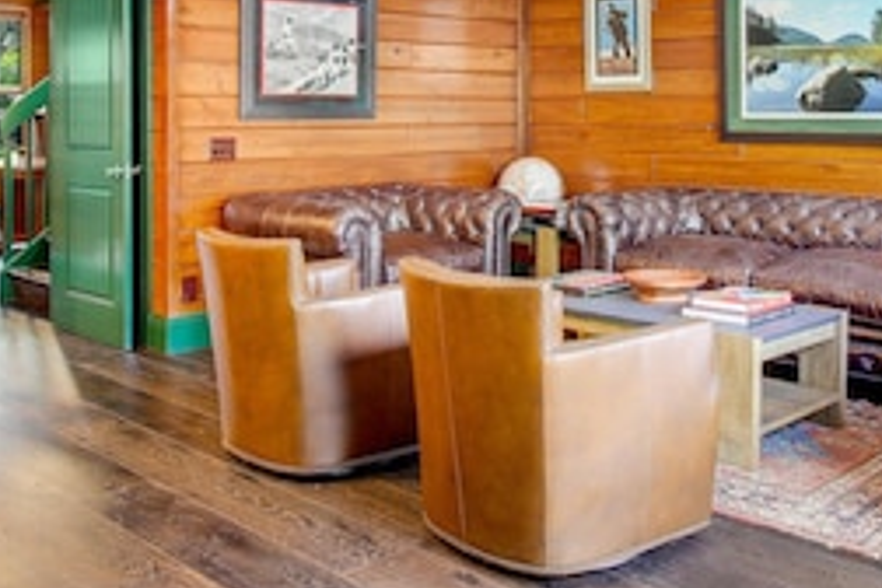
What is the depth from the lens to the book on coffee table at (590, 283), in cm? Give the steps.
Edges: (552, 283), (627, 283)
Real size across the line of sight: about 30.7 cm
Apparent size = 627 - 552 = 75 px
Focal length: about 1090 px
Depth = focal length * real size / apparent size = 1090 * 30.7 / 75 = 446.2 cm
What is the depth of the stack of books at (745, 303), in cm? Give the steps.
Edges: (687, 299), (792, 307)
Real size across the line of sight: about 38.2 cm
Apparent size = sqrt((792 - 687)^2 + (307 - 299)^2) = 105 px
Depth = focal length * real size / apparent size = 1090 * 38.2 / 105 = 396.6 cm
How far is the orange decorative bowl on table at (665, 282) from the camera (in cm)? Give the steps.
Edges: (624, 279), (708, 279)
Real size across the line of sight: about 32.4 cm
Apparent size = 708 - 624 = 84 px
Depth = focal length * real size / apparent size = 1090 * 32.4 / 84 = 420.4 cm
